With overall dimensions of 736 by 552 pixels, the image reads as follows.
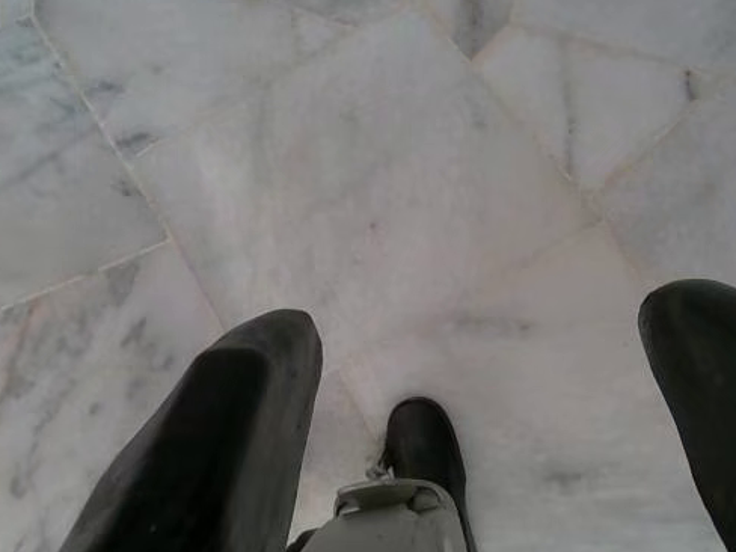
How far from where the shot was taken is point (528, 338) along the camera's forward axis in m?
0.622

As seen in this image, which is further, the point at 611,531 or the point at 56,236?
the point at 56,236

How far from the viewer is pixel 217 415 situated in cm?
6.4

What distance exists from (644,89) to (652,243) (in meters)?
0.164

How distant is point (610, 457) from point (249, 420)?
621 mm

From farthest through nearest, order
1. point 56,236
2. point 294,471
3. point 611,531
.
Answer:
point 56,236 → point 611,531 → point 294,471

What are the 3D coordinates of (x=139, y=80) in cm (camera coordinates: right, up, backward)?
(-26.2, 22.4, -69.8)

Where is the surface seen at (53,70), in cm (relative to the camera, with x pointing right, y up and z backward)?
(-37.0, 24.2, -71.5)

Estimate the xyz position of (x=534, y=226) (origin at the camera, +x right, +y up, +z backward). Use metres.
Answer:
(0.177, 0.051, -0.630)

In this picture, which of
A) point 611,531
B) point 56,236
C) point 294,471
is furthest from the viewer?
point 56,236

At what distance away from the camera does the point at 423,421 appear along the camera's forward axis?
60.6 centimetres

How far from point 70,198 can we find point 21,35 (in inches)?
8.25

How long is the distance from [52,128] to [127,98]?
0.322 feet

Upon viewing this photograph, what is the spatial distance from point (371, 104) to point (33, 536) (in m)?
0.616

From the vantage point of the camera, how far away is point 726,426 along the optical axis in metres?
0.075

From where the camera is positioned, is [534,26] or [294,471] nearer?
[294,471]

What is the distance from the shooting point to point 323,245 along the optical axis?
658 millimetres

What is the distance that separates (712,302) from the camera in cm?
8.4

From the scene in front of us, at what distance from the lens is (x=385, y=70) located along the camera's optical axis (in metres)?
0.661

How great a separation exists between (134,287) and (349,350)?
0.254 meters

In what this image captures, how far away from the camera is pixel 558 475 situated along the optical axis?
0.608 meters

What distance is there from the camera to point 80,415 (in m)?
0.679

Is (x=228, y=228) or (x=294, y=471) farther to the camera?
(x=228, y=228)
